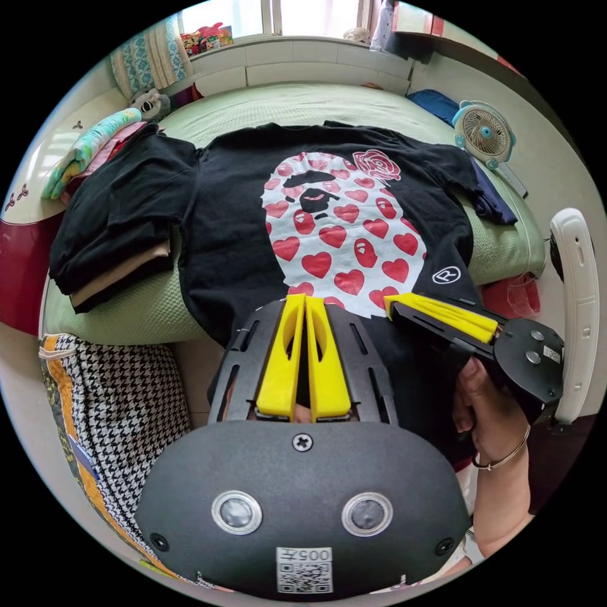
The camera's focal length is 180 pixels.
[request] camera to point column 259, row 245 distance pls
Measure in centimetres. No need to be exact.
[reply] 32 cm
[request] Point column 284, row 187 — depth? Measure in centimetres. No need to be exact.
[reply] 35 cm
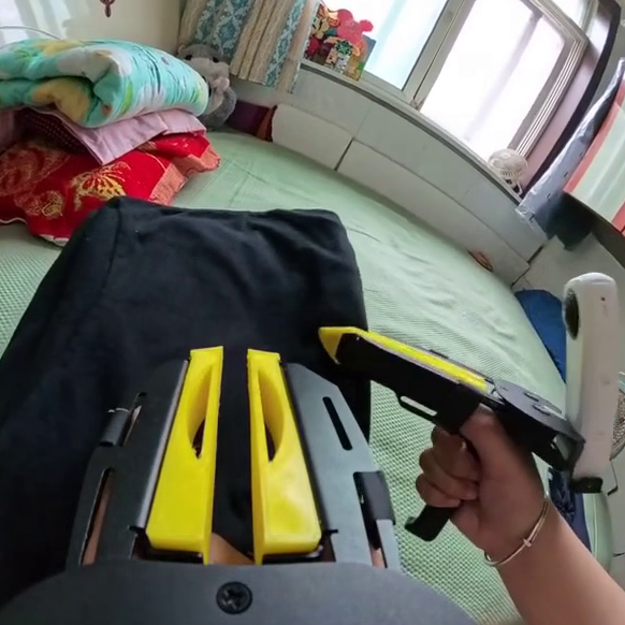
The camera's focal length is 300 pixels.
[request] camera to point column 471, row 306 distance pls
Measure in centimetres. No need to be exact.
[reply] 133 cm
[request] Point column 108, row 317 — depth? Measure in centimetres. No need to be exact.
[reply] 20 cm
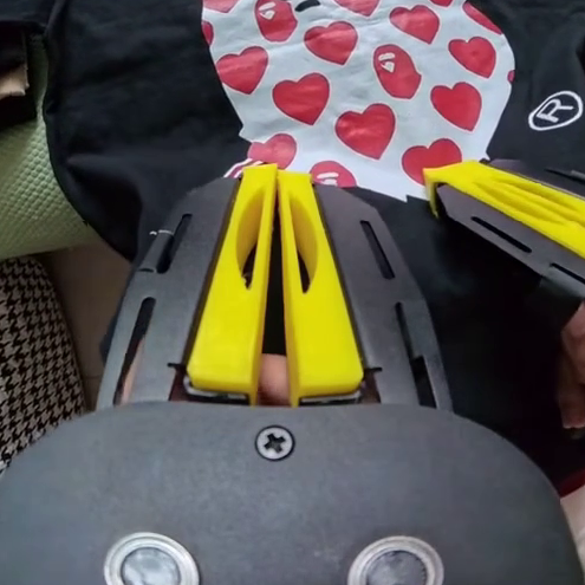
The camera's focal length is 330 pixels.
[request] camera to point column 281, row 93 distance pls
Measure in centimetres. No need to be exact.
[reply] 27 cm
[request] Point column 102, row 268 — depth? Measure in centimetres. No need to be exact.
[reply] 87 cm
